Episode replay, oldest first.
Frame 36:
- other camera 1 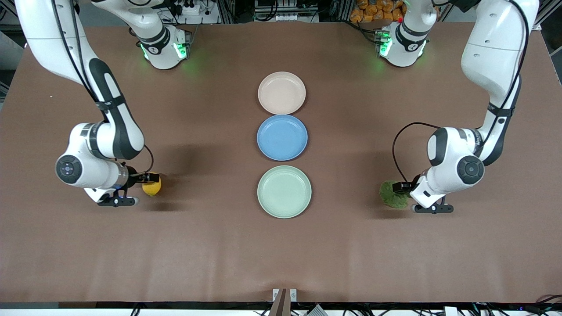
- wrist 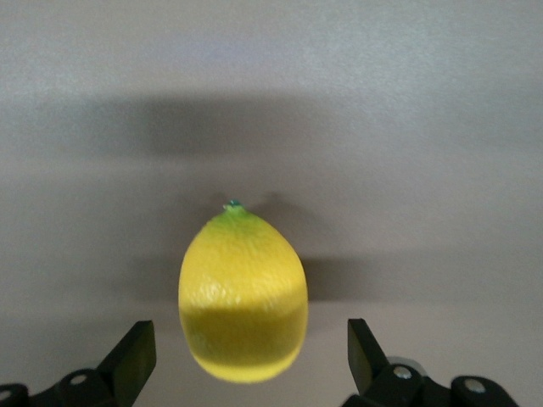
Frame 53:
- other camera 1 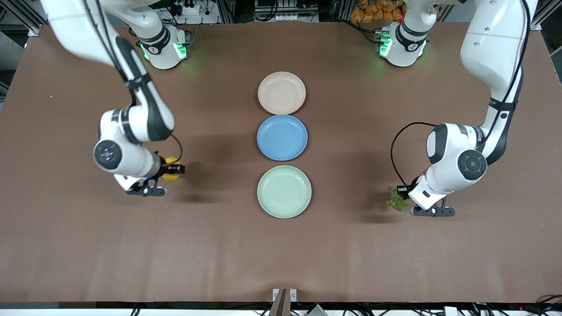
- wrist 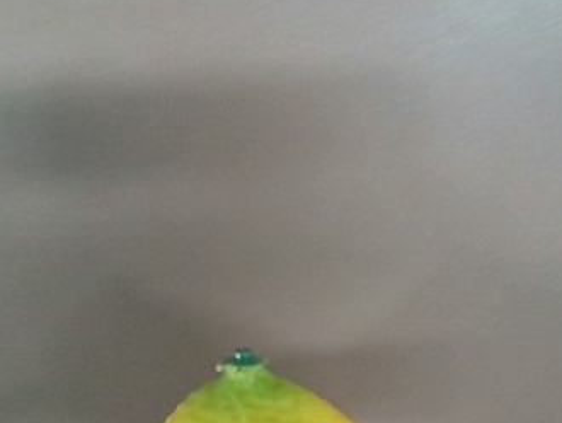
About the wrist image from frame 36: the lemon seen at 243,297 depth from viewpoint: 14.4 centimetres
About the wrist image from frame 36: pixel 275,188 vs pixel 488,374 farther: pixel 488,374
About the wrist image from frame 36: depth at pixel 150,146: 18.2 centimetres
